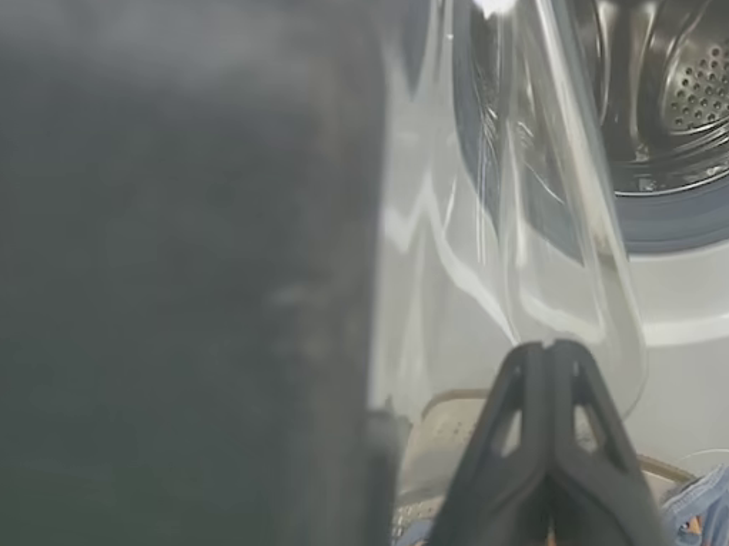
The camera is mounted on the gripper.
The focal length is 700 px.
Prompt: How far is the point at column 634, row 50 from me, looking through this camera?
Response: 70.1 centimetres

Prompt: Where along the depth axis is the point at column 654, row 442, counting from the camera?
Response: 58.2 centimetres

Prompt: How much more distant than the point at column 664, row 304 is the point at column 672, row 59?
Response: 17.6 centimetres

Prompt: How much deeper does the point at column 694, row 46 sit in the image than the point at column 638, row 207?
Response: 18.5 centimetres

Prompt: camera to the point at column 719, row 282 distance pls
Response: 49.5 centimetres

Prompt: How far from the point at column 672, row 59 is the point at column 719, row 282?
Response: 31.9 centimetres

